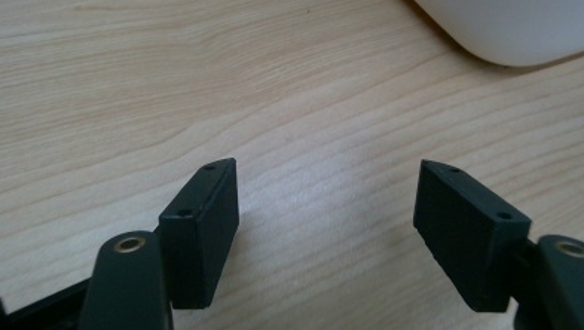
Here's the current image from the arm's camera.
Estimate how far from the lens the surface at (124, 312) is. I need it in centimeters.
Roughly 5.0 cm from the viewpoint.
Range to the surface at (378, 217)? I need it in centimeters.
I'd estimate 11.6 cm.
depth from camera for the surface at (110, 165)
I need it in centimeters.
Somewhere near 12.2 cm.
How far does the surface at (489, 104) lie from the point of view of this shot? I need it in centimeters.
Around 14.5 cm.
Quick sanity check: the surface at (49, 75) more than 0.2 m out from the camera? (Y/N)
N
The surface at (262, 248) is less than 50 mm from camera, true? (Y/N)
N
